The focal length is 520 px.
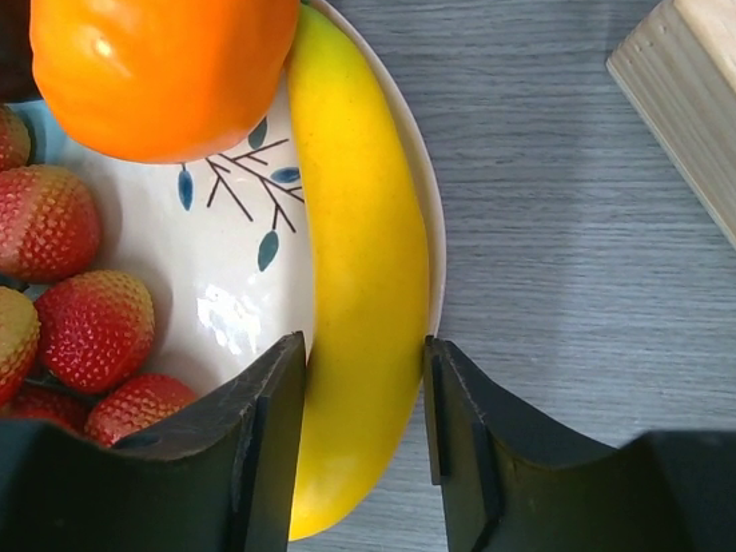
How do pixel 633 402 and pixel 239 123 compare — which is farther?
pixel 633 402

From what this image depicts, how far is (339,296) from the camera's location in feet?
0.454

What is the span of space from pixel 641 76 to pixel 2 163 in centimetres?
19.2

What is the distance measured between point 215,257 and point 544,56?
12.5 centimetres

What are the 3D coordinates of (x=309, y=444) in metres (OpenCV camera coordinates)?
(-0.016, 0.046, 0.142)

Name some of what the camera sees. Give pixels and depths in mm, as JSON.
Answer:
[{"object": "glossy round orange", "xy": [163, 50], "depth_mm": 112}, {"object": "yellow banana", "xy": [357, 210], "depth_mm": 137}, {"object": "red strawberries", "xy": [90, 324], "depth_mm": 154}, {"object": "white leaf-patterned plate", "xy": [237, 290], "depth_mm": 180}]

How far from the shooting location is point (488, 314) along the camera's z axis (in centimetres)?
17.5

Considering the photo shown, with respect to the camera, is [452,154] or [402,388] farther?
[452,154]

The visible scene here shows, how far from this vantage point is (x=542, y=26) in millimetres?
163

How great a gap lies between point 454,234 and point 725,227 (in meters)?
0.082

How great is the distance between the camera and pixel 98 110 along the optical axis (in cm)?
11.7

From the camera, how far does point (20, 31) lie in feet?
0.447

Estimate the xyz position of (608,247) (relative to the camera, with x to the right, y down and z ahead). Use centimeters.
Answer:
(7.8, -0.9, 16.7)

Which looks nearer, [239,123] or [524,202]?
[239,123]

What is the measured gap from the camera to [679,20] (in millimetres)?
113

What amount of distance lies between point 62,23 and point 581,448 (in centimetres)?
12.6

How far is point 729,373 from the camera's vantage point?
16.5 cm

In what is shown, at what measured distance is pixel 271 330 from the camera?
180mm
